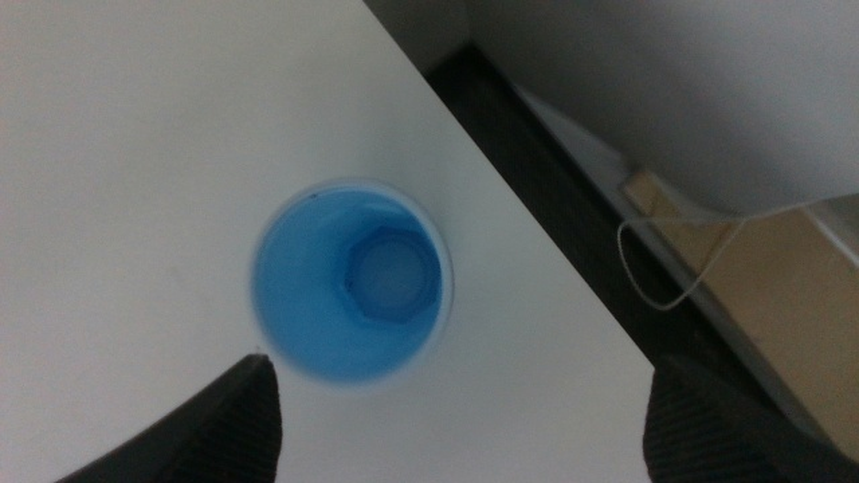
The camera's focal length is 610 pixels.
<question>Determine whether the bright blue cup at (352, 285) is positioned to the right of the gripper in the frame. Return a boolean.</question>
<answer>False</answer>
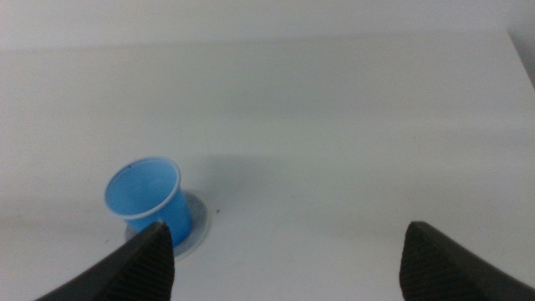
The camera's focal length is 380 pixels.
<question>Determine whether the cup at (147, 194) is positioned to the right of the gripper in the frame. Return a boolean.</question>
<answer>False</answer>
